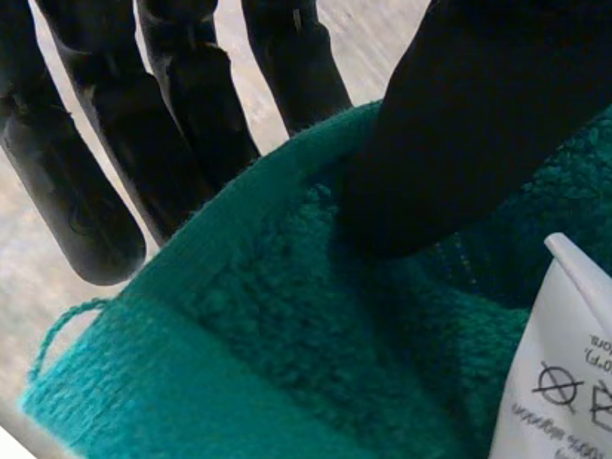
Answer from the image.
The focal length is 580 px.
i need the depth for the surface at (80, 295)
about 23.6 inches

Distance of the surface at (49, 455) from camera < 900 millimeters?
yes

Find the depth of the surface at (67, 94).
about 23.4 inches

